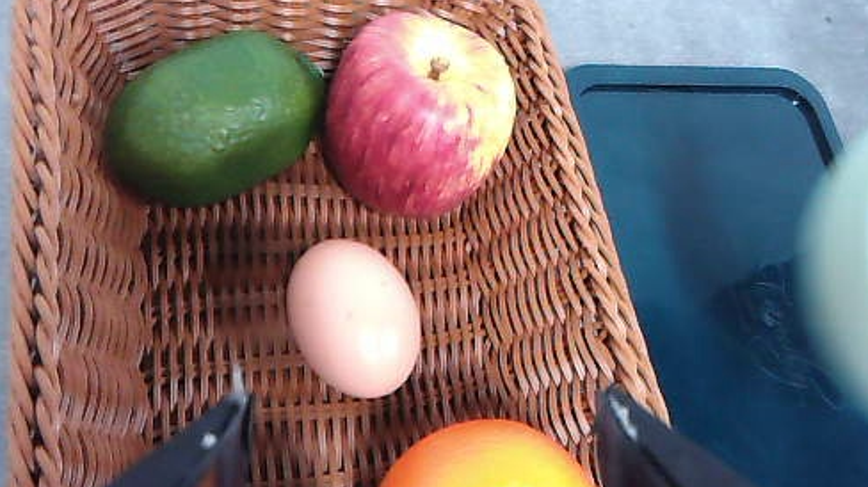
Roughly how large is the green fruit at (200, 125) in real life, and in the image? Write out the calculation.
Real size ~ 8.2 cm
Edges: (112, 170), (317, 67)
Size in pixels = sqrt((317 - 112)**2 + (170 - 67)**2) = 229 px
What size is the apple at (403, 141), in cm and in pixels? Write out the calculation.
Real size ~ 7.7 cm
Edges: (370, 208), (461, 27)
Size in pixels = sqrt((461 - 370)**2 + (208 - 27)**2) = 203 px
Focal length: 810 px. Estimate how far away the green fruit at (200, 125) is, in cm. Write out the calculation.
Depth = focal length * real size / size in pixels = 810 * 8.2 / 229 = 29.0 cm
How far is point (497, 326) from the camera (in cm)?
32.2
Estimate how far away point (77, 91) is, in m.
0.280
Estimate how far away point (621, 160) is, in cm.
39.5
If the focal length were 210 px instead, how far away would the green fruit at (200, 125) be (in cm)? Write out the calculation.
Depth = focal length * real size / size in pixels = 210 * 8.2 / 229 = 7.5 cm
